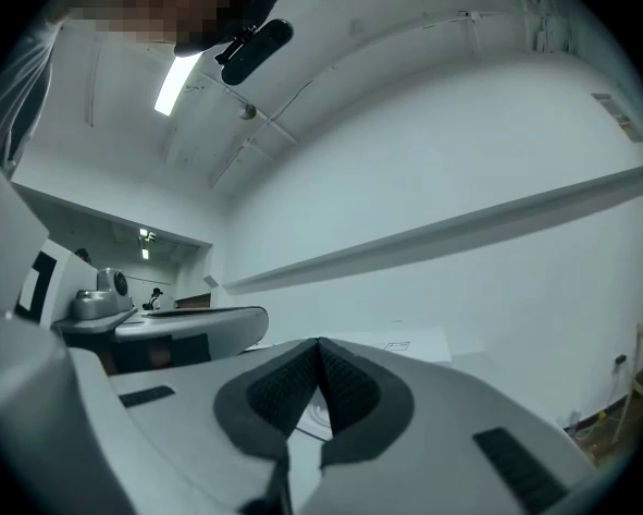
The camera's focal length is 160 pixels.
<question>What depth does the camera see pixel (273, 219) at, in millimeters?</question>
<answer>~1637 millimeters.</answer>
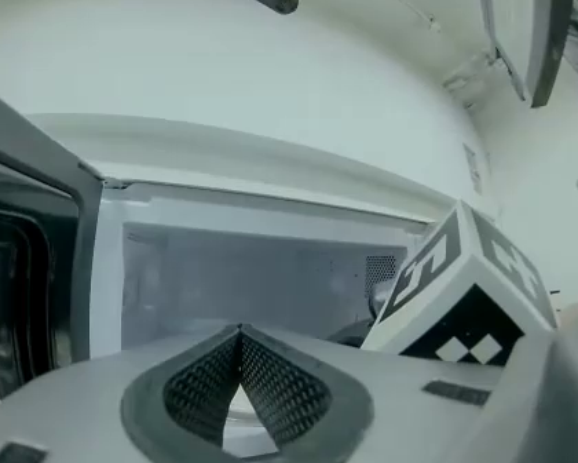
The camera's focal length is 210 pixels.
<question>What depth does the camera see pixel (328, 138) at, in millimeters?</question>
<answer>~1003 millimeters.</answer>
